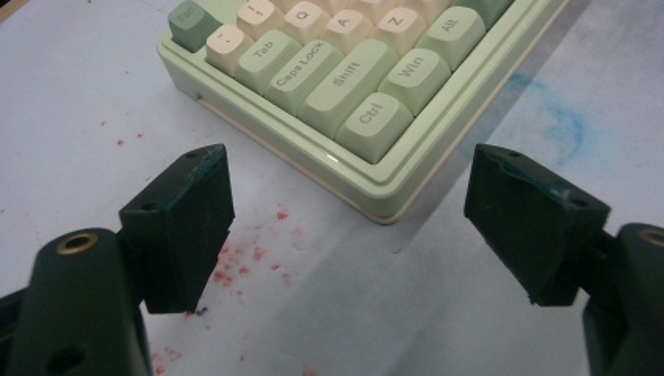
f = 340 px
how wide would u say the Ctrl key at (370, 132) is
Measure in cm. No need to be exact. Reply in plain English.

The Ctrl key at (370, 132) is approximately 2 cm in width.

